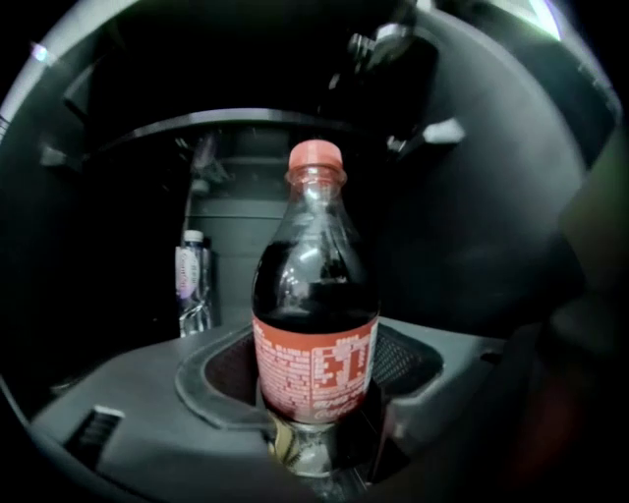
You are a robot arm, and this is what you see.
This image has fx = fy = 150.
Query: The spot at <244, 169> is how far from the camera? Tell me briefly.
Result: 10.7 inches from the camera.
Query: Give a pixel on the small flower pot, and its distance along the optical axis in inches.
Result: I can't tell, because I don't see any small flower pot.
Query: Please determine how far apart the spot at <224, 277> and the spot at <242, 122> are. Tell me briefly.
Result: Approximately 11.6 inches.
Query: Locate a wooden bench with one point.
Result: I can't find the wooden bench in this picture.
